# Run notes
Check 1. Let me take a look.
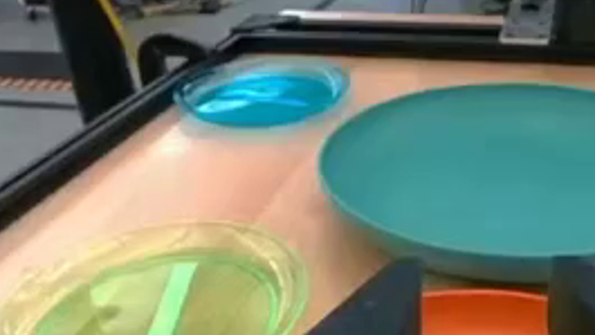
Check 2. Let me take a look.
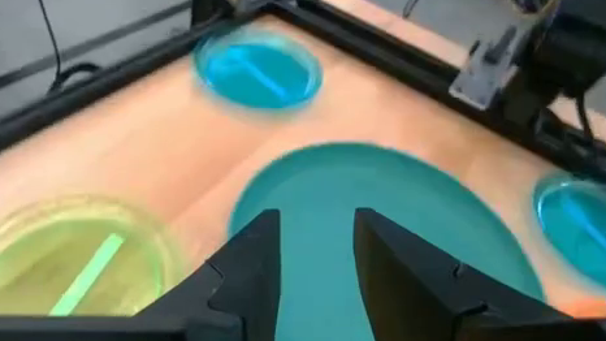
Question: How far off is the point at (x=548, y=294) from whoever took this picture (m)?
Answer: 0.399

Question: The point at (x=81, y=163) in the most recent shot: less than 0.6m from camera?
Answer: Yes

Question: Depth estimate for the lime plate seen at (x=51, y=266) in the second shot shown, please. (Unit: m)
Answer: 0.297

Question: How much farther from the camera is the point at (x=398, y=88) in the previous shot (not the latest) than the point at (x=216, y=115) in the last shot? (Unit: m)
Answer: 0.243

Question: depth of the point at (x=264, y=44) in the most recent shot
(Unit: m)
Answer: 0.554

